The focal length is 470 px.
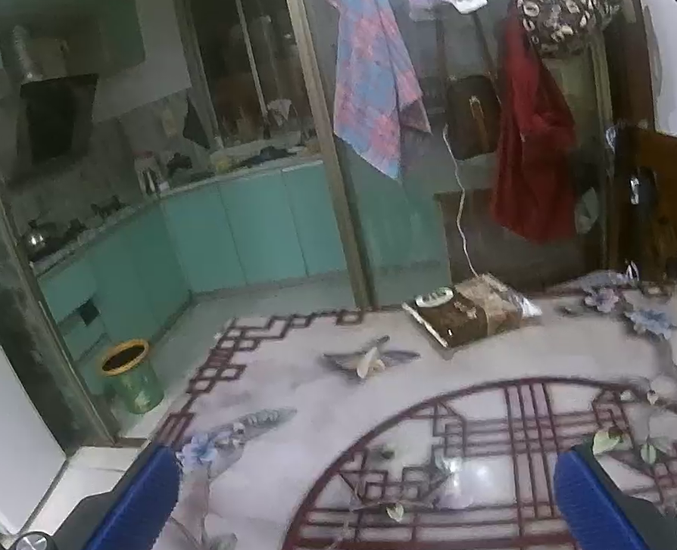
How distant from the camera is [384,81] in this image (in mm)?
947

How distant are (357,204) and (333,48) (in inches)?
15.73

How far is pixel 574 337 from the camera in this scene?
529 mm

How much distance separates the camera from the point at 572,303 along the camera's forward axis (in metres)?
0.606

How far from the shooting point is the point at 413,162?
1048mm

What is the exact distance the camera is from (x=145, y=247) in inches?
100.74

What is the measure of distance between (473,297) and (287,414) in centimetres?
29.3

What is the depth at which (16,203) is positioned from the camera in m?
2.093

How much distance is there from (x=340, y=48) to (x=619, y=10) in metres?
0.615

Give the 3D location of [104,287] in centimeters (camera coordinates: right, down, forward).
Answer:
(-119.3, 3.8, 216.0)

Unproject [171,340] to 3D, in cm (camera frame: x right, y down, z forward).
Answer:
(-97.0, 36.5, 256.1)

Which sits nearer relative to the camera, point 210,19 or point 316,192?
point 316,192

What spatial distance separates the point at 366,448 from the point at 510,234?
82.1 cm

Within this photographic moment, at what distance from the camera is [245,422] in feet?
1.726

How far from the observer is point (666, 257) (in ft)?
2.497

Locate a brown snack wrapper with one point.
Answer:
(468, 315)

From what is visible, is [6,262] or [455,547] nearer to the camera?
[455,547]

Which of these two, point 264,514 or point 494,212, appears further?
point 494,212
